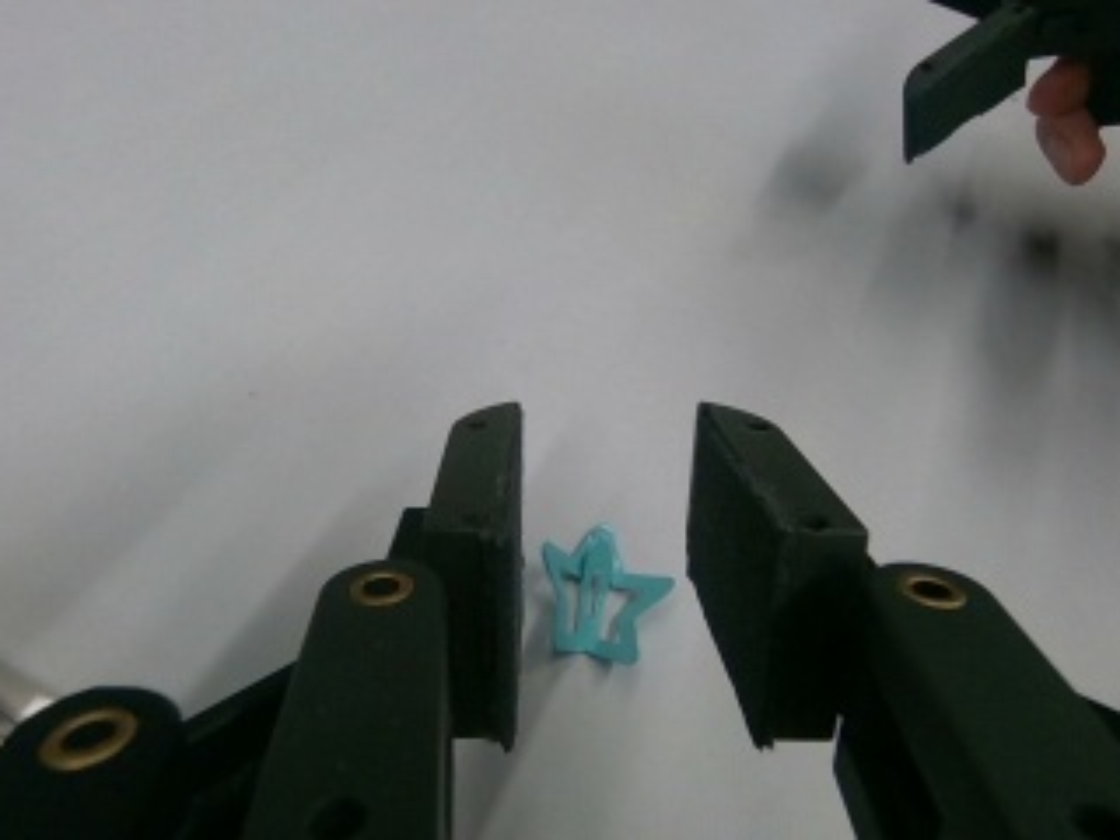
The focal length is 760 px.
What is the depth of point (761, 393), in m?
0.186
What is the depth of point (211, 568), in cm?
13.0
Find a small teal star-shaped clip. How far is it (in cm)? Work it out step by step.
Location: (600, 600)
Opposite edges: (609, 526), (609, 663)
Apparent size = 663 - 526 = 137 px
Physical size ≈ 2.6 cm
Distance = focal length * physical size / apparent size = 760 * 2.6 / 137 = 14.4 cm
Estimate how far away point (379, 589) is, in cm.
7.0
